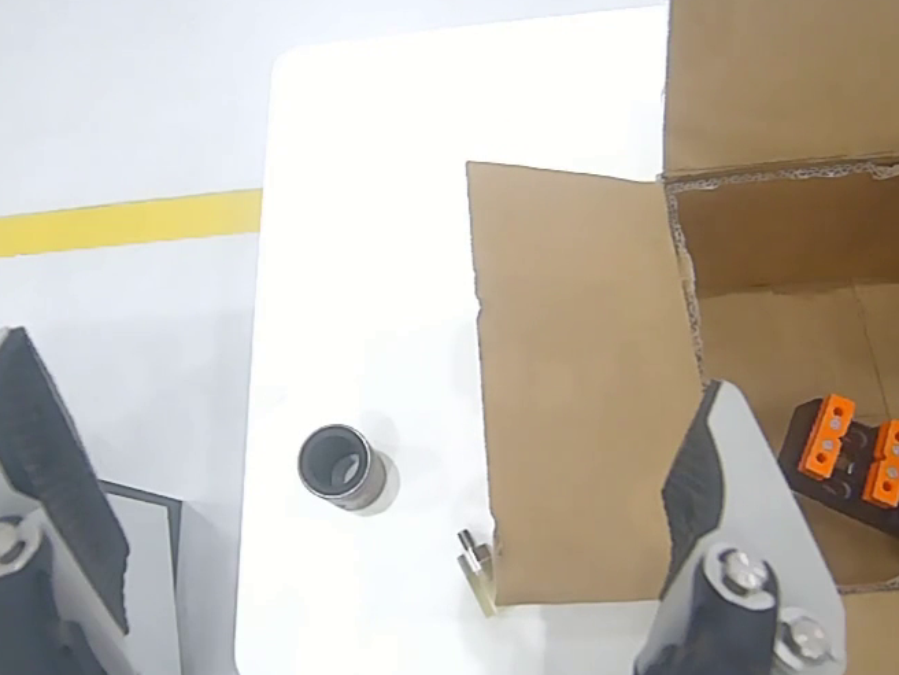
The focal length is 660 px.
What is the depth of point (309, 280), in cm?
57.1
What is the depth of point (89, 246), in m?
1.333
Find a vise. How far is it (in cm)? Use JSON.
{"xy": [872, 472], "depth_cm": 42.0}
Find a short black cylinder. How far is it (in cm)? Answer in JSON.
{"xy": [344, 465], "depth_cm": 44.8}
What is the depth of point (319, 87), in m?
0.637
